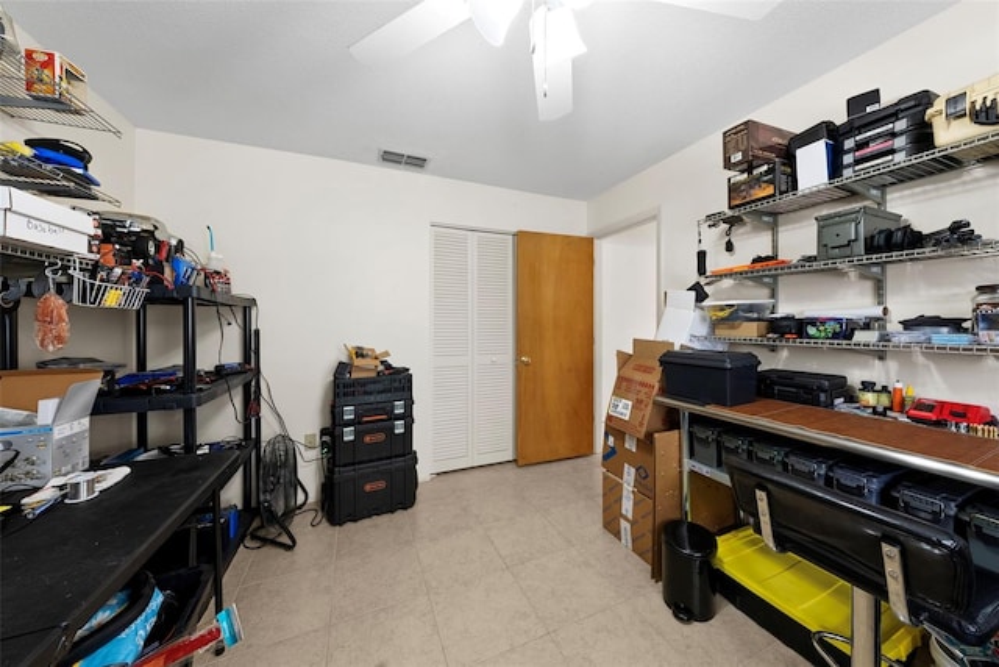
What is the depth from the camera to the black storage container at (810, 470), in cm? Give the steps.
Opposite edges: (785, 457), (830, 472)
Actual size parallel to the image plane ≈ 18.6 cm
Size in pixels = √((830 − 785)² + (472 − 457)²) = 47 px
Focal length ≈ 360 px
Distance = focal length × actual size ÷ size in pixels = 360 × 18.6 ÷ 47 = 142.5 cm
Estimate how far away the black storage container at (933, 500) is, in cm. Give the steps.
Opposite edges: (889, 496), (978, 491)
Actual size parallel to the image plane ≈ 28.6 cm
Size in pixels = √((978 − 889)² + (496 − 491)²) = 89 px
Distance = focal length × actual size ÷ size in pixels = 360 × 28.6 ÷ 89 = 115.7 cm
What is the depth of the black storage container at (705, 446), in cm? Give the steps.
Opposite edges: (706, 424), (707, 466)
Actual size parallel to the image plane ≈ 20.3 cm
Size in pixels = √((707 − 706)² + (466 − 424)²) = 42 px
Distance = focal length × actual size ÷ size in pixels = 360 × 20.3 ÷ 42 = 174.0 cm
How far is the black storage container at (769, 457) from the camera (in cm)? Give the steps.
Opposite edges: (751, 447), (787, 458)
Actual size parallel to the image plane ≈ 16.0 cm
Size in pixels = √((787 − 751)² + (458 − 447)²) = 38 px
Distance = focal length × actual size ÷ size in pixels = 360 × 16.0 ÷ 38 = 151.6 cm
